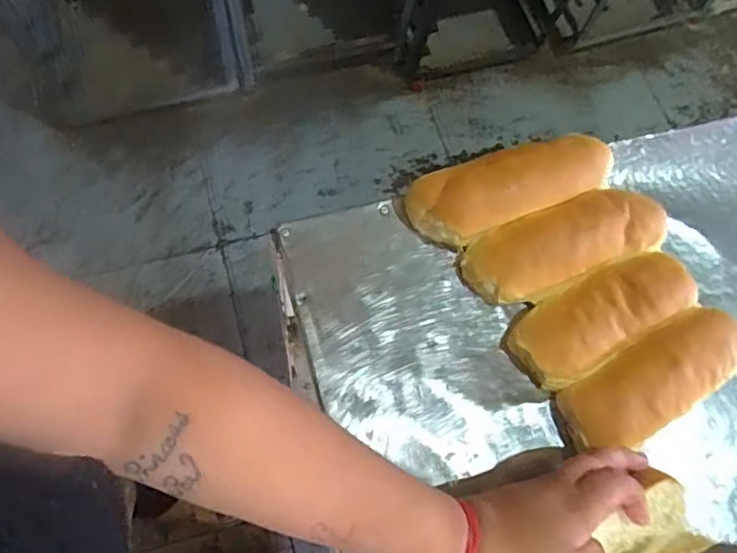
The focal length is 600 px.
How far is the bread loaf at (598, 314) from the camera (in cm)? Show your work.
Endpoints: (515, 366), (686, 270)
Real span: about 14.6 cm
Span in pixels = sqrt((686 - 515)^2 + (366 - 270)^2) = 196 px
Depth = focal length * real span / span in pixels = 600 * 14.6 / 196 = 44.7 cm
